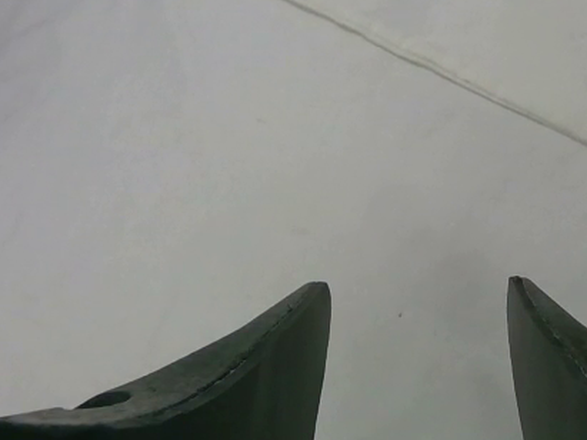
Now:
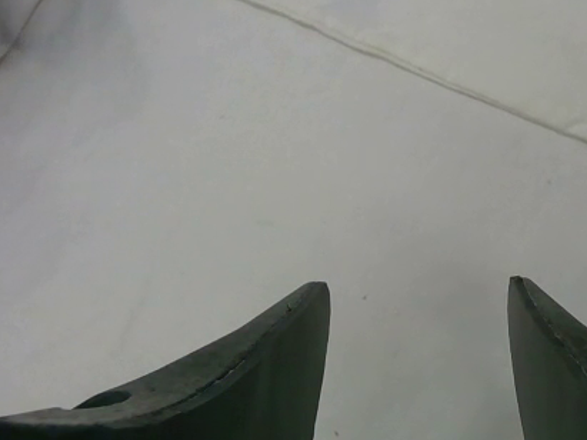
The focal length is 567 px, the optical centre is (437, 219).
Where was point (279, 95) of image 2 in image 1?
[320, 100]
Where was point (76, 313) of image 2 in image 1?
[105, 312]
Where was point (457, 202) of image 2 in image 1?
[500, 221]
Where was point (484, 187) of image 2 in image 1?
[529, 208]
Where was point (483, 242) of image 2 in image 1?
[525, 264]
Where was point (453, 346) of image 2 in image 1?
[490, 370]
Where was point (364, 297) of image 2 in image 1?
[400, 314]
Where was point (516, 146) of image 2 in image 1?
[564, 167]
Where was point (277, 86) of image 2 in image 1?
[318, 91]
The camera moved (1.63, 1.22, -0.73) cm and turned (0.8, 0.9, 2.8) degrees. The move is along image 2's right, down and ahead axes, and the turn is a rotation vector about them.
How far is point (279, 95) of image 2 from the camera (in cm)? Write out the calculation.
Match in image 1: (320, 100)
Lens distortion: small
With the camera's turn undone = (320, 100) rotated by (-0.8, -0.9, -2.8) degrees = (306, 114)
Parallax in x = 306 - 279 = 27 px
Pixels from centre = 306 - 437 = -131 px
Depth = (focal length · move right - pixels from centre · move ahead) / parallax = (567 · 1.63 - (-131) · (-0.73)) / 27 = (924.21 - 95.63) / 27 = 828.58 / 27 = 30.7 cm
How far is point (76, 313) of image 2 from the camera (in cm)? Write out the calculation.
Match in image 1: (105, 312)
Lens distortion: small
With the camera's turn undone = (105, 312) rotated by (-0.8, -0.9, -2.8) degrees = (97, 338)
Parallax in y = 338 - 313 = 25 px
Pixels from centre = 338 - 219 = 119 px
Depth = (focal length · move down - pixels from centre · move ahead) / parallax = (567 · 1.22 - 119 · (-0.73)) / 25 = (691.74 - (-86.87)) / 25 = 778.61 / 25 = 31.1 cm
